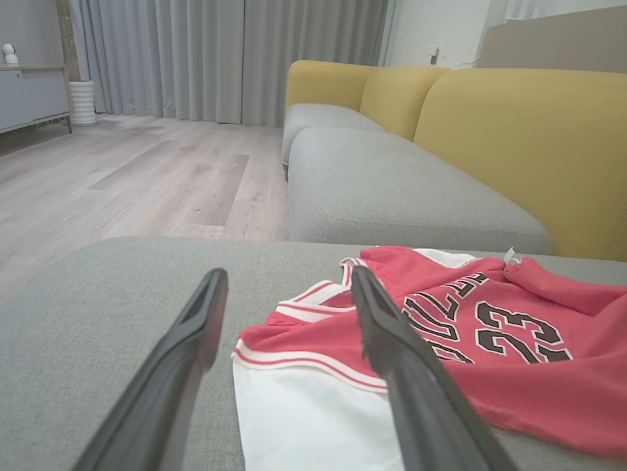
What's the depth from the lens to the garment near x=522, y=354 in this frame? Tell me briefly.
About 29.3 centimeters.
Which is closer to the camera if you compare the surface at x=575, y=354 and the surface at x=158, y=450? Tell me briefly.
The nearer one is the surface at x=158, y=450.
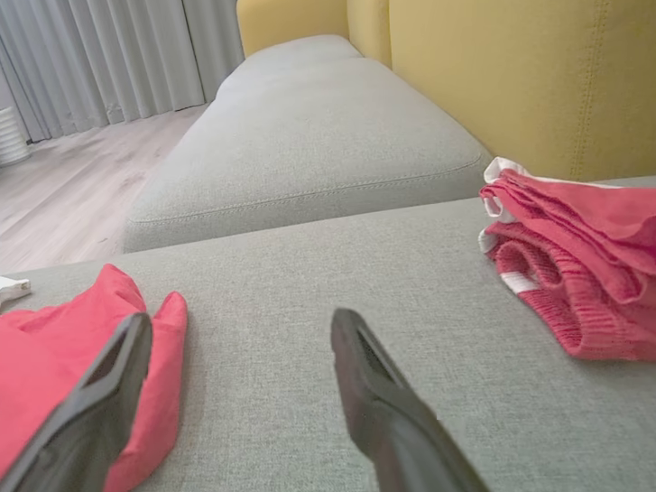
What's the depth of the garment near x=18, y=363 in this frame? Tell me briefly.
About 22.1 centimeters.
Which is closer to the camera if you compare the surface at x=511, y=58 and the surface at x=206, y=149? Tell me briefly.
The nearer one is the surface at x=511, y=58.
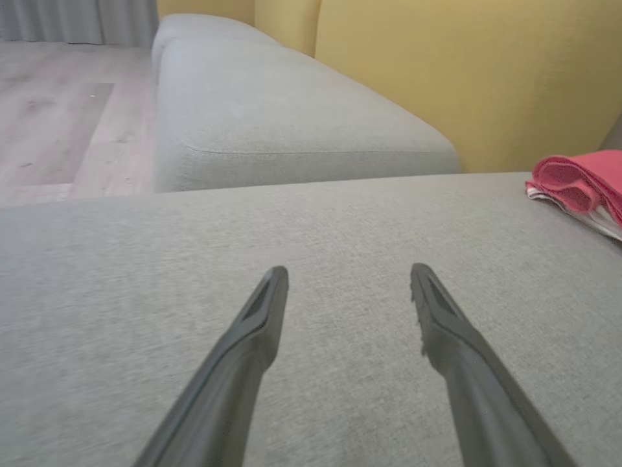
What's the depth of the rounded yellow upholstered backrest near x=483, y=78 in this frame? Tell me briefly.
About 61.9 centimeters.
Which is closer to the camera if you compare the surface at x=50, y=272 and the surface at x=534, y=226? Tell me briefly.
The nearer one is the surface at x=50, y=272.
